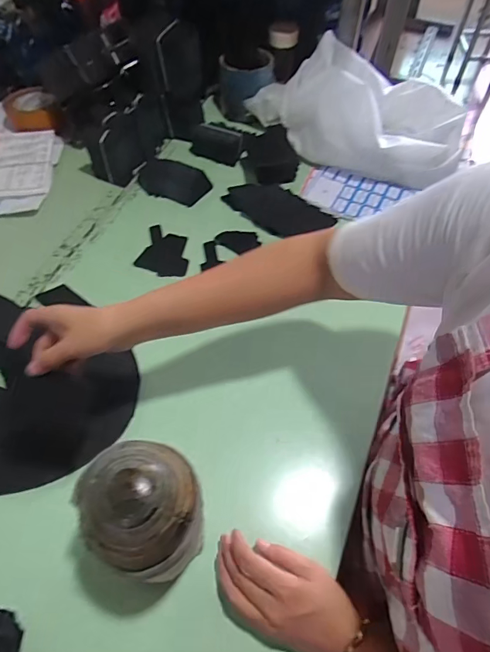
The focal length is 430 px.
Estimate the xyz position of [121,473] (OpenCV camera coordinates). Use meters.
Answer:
(-0.099, 0.118, 0.344)

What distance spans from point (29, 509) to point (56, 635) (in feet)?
0.42

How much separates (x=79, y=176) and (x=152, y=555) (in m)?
0.71

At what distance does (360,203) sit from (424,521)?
0.58 metres

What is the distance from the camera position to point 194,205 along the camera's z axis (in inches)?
30.03

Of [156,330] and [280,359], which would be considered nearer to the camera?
[156,330]

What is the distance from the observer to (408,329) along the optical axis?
1.884 feet

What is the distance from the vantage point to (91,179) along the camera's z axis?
813 millimetres

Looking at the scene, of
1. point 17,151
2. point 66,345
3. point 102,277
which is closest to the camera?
point 66,345

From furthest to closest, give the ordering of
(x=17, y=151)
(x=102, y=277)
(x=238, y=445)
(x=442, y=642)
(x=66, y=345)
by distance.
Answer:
(x=17, y=151) > (x=102, y=277) > (x=238, y=445) > (x=66, y=345) > (x=442, y=642)

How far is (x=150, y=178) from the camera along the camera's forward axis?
78.0 cm

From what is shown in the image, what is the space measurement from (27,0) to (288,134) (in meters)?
0.89

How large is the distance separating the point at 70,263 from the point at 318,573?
0.56 metres

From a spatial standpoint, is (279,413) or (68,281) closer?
(279,413)

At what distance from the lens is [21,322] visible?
0.46 meters

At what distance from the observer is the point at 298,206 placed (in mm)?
746

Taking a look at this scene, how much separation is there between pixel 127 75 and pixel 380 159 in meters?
0.50

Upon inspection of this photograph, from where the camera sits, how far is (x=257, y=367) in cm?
58.2

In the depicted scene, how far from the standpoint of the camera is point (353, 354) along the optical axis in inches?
23.53

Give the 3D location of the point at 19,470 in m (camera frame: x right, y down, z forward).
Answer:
(-0.267, 0.172, 0.506)

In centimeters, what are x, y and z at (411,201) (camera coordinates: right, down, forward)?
(13.2, -9.9, 34.1)

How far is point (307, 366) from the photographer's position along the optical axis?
0.59 meters

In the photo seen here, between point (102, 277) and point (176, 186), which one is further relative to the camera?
point (176, 186)
